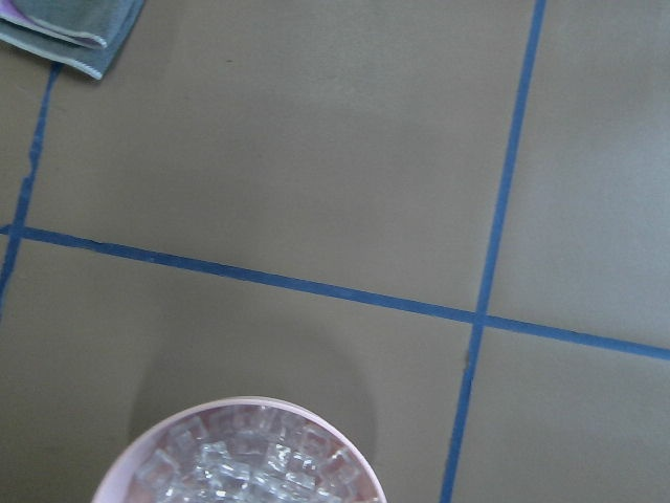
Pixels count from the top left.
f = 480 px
The camera sees point (415, 56) at a depth of 44 cm.
The camera sees point (340, 255) at a depth of 42 cm.
The camera sees point (337, 418) at a depth of 42 cm.
